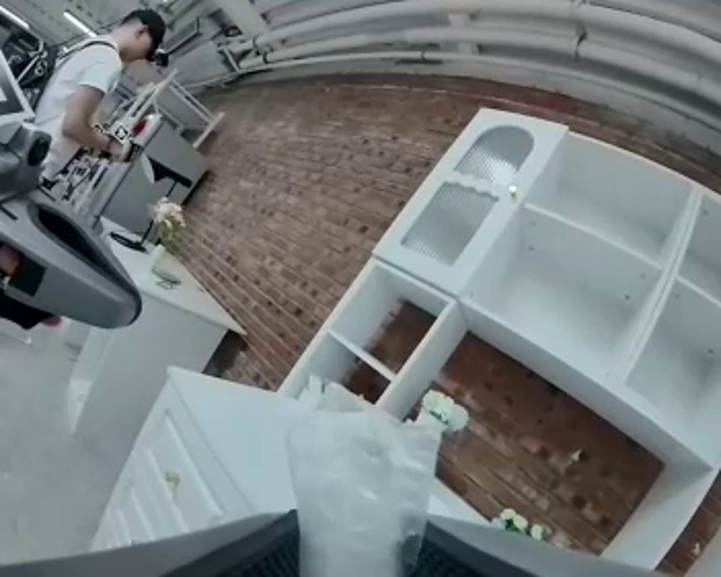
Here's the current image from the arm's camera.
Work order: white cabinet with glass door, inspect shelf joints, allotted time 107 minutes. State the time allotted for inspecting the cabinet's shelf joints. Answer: 107 minutes
Depth estimate for point [541, 239], please. Give it in inches. No need to be exact. Answer: 33 inches
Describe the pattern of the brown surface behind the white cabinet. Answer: Rows of bricks or brick-like blocks
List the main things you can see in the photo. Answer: A white cabinet with open shelves, a white chest of drawers, a white table, flowers, a translucent plastic item, a robot arm part and a person in a cap.
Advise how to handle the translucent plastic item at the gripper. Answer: Hold it with a gentle, steady grip so the thin plastic doesn't crush or tear.
What's the depth of point [103, 169] in this frame in inches? No need to be exact. Answer: 83 inches
Compare the depth of the pack at pixel [356, 502] and point [639, 325]; which is closer to the camera? Answer: the pack at pixel [356, 502]
